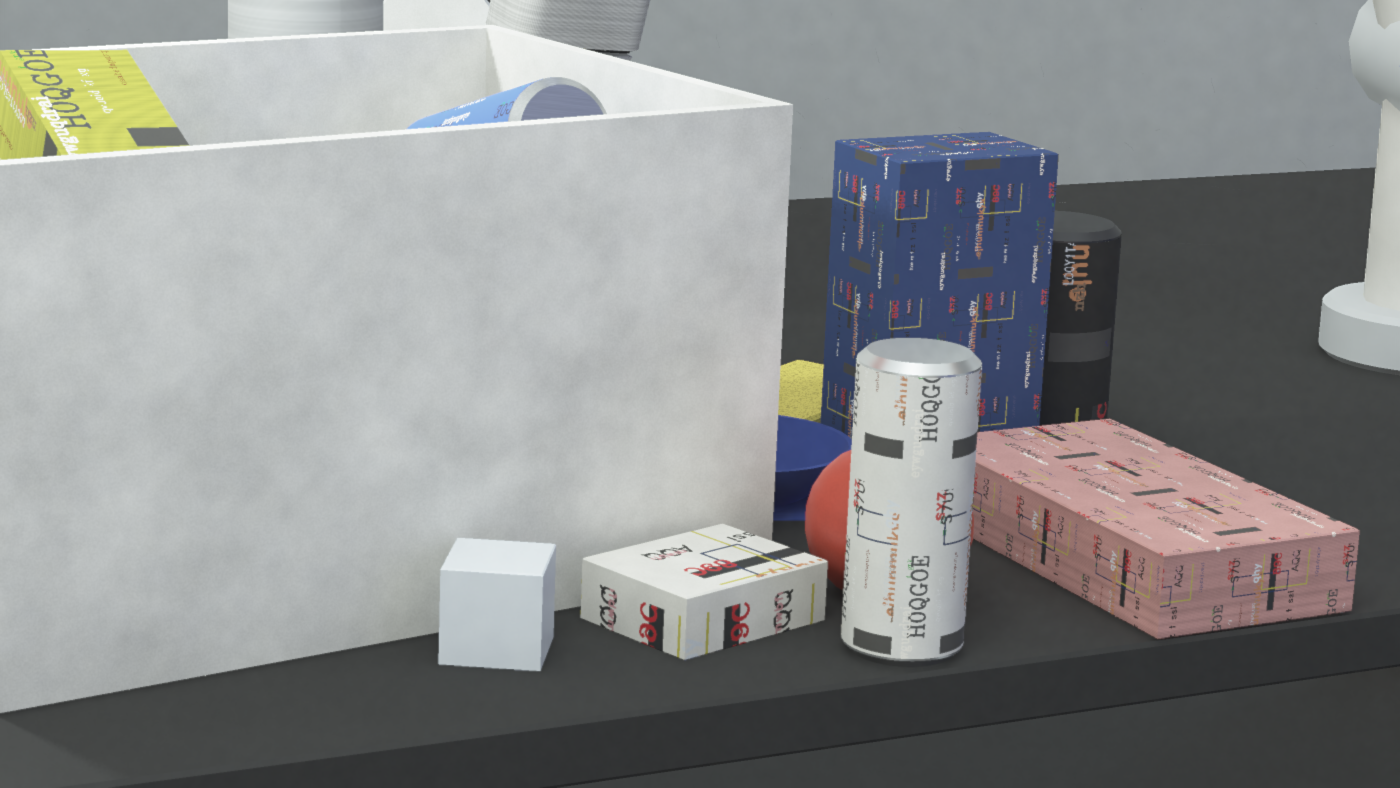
(1) What's the distance to the block at x=497, y=604 from the camera position?
Solution: 1.26 meters
(2) I want to know how far point x=255, y=403 is from the camera.
Solution: 1.22 meters
(3) Find the depth of the can at x=910, y=501.
Solution: 1.26 meters
(4) From the camera, how far is point x=345, y=314?
Solution: 1.24 meters
(5) Report the depth value at the box at x=703, y=590.
Solution: 1.29 meters
(6) Which one is closer to the lens, point x=334, y=693 or point x=1108, y=225, in this image?
Solution: point x=334, y=693
